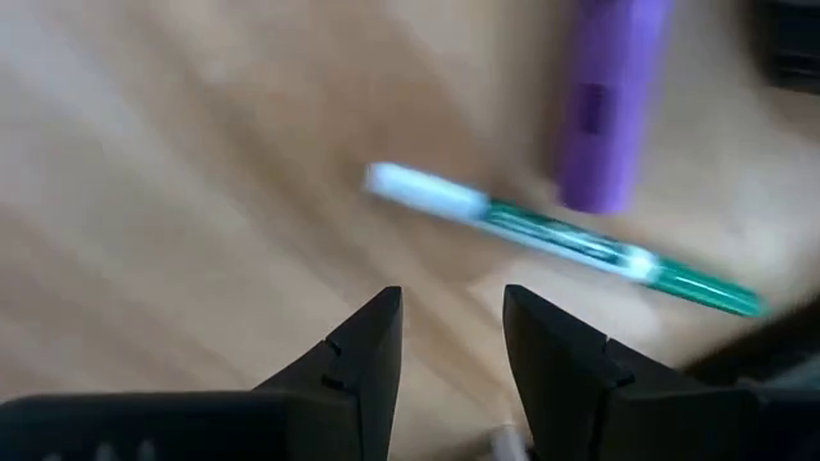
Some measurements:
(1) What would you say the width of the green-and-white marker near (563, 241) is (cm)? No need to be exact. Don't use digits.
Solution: One centimetre
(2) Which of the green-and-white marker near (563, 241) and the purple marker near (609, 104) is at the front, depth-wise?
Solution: The purple marker
